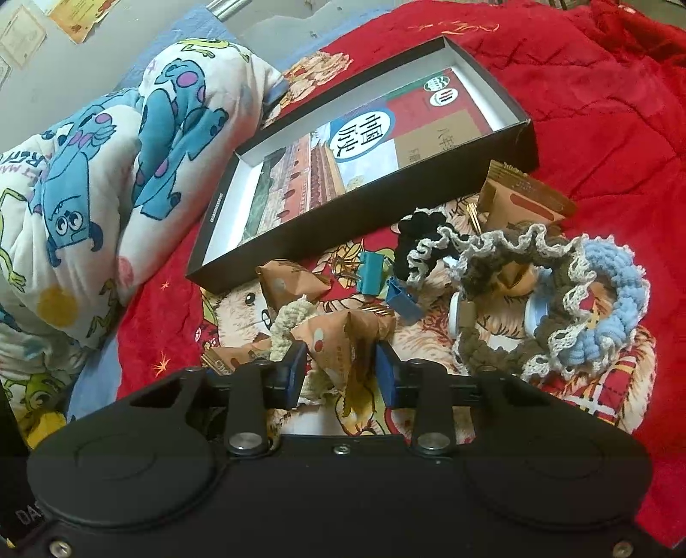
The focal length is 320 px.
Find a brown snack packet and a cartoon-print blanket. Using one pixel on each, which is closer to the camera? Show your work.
Brown snack packet: pixel (284, 280), depth ≈ 22.0 cm
Cartoon-print blanket: pixel (101, 194), depth ≈ 38.5 cm
Depths: 22.0 < 38.5
Answer: brown snack packet
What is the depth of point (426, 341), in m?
0.163
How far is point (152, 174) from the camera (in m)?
0.429
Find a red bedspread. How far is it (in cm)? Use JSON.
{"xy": [594, 140], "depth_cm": 15.2}
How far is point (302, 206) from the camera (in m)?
0.298
